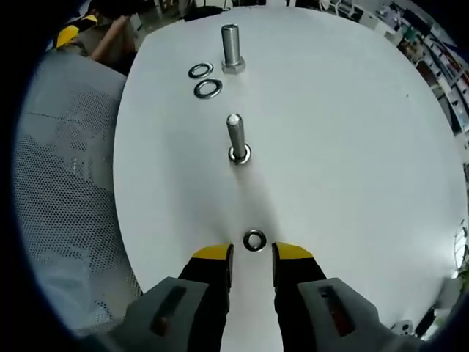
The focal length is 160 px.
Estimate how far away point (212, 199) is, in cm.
13.7
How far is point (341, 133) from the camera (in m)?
0.151
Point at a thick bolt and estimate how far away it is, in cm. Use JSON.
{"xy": [231, 48], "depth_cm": 13.5}
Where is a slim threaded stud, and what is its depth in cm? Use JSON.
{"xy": [235, 138], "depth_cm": 10.3}
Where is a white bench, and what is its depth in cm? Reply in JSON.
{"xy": [352, 147], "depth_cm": 14.7}
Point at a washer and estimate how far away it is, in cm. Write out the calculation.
Position in the image: (254, 240)
Opposite edges: (242, 240), (267, 240)
Apparent span = 267 - 242 = 25 px
Actual span: about 2.1 cm
Distance from the camera = focal length * actual span / apparent span = 160 * 2.1 / 25 = 13.4 cm
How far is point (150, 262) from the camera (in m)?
0.121
